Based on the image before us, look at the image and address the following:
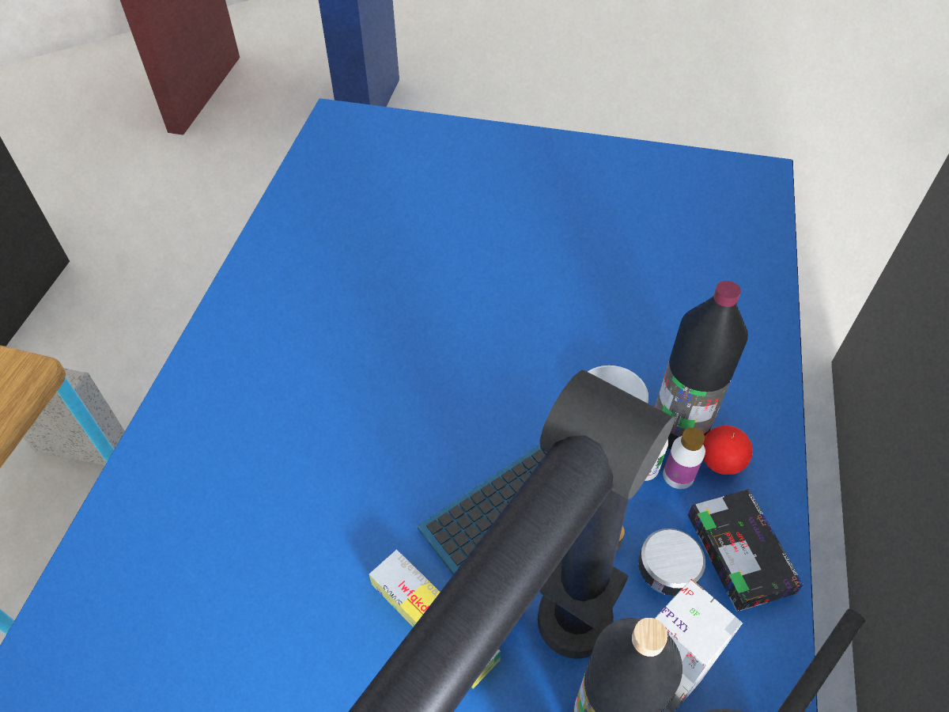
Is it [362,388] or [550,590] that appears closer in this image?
[550,590]

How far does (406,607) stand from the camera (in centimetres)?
102.3

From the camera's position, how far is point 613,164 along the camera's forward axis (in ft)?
5.37

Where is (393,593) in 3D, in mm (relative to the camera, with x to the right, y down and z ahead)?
(-105, 308, 1035)

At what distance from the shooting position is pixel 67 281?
2.28m

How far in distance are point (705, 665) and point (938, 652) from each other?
0.71 meters

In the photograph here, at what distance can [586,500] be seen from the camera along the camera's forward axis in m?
0.58

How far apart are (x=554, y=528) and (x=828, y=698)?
4.315 feet

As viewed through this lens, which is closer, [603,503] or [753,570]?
[603,503]

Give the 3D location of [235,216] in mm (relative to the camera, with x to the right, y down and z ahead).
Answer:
(-734, -429, 2454)

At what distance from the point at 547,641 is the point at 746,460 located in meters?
0.39

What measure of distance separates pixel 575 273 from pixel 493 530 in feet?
3.05

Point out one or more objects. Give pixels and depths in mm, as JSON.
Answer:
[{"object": "box", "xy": [744, 550], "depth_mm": 1075}]

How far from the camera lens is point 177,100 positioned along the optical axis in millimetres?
2631

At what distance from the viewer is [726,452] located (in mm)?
1138

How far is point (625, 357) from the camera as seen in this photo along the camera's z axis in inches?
52.09

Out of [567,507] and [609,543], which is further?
[609,543]

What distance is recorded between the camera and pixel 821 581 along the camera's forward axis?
1.72 metres
